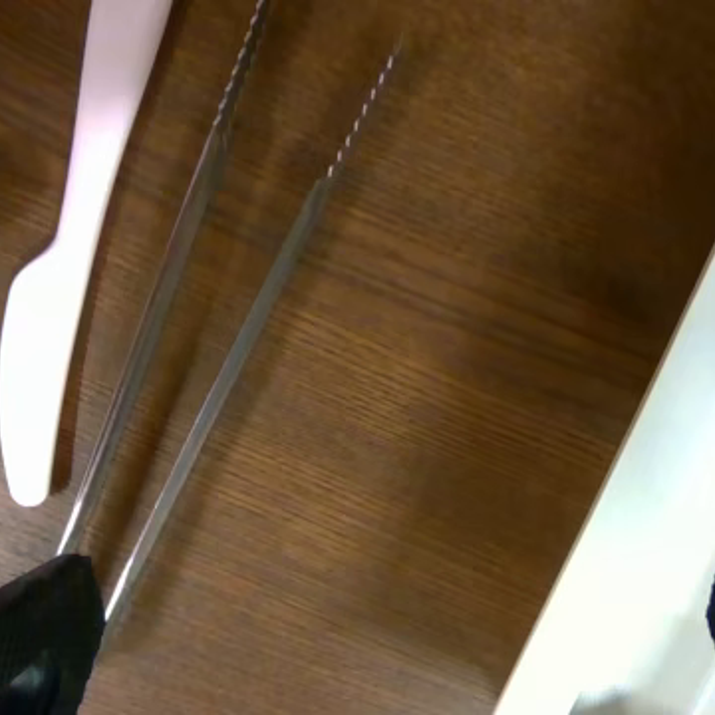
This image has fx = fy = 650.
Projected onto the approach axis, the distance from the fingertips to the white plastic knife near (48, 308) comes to 4 in.
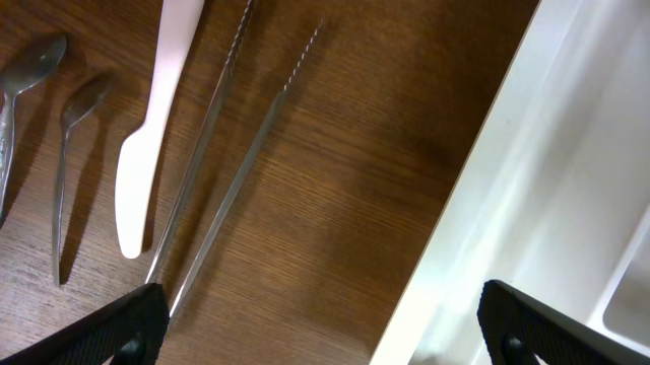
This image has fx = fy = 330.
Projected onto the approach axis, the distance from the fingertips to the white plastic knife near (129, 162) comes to 4 in.
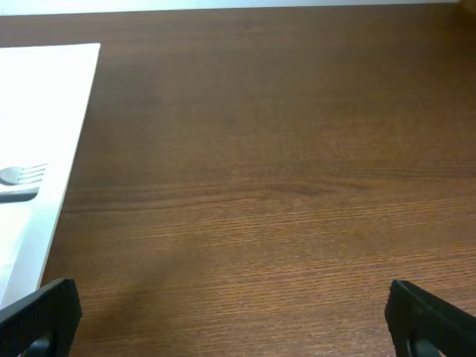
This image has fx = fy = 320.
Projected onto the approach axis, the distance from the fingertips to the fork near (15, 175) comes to 7 in.
